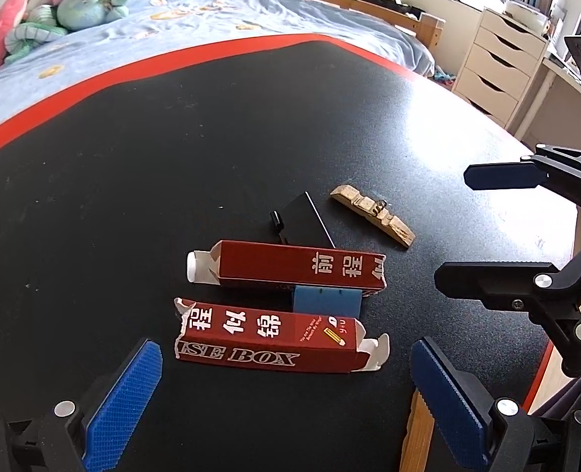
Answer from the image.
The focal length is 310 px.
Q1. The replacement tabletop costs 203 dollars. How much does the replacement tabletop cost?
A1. The replacement tabletop costs 203 dollars.

Q2. Now find how far point (552, 240) is from the wooden clothespin near (373, 215). Roughly is fine. Tell me briefly.
A2. About 195 mm, straight-line.

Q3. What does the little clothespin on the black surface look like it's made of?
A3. Mostly wood

Q4. Does point (100, 59) lie farther from the camera than the wooden clothespin near (373, 215)? Yes or no?
A4. yes

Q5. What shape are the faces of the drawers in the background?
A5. Rectangular

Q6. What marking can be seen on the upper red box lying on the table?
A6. It has white East Asian characters printed near its right end.

Q7. Identify the one closer to the camera: point (133, 88) or point (138, 287). Tell me briefly.
A7. Point (138, 287) is closer.

